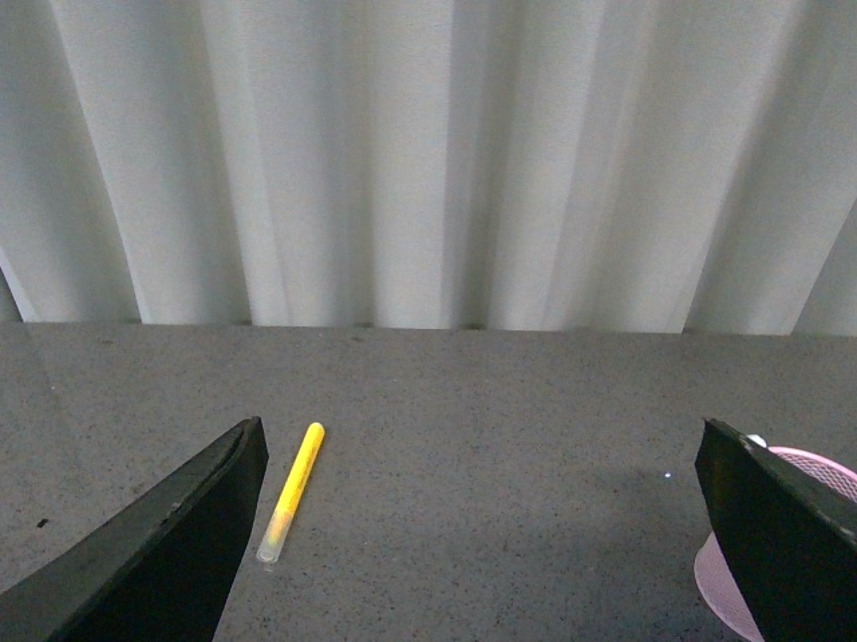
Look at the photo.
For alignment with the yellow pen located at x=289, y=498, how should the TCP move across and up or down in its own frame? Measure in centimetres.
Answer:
left: 11.5 / down: 24.8
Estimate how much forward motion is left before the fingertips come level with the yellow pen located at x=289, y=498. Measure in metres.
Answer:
0.212
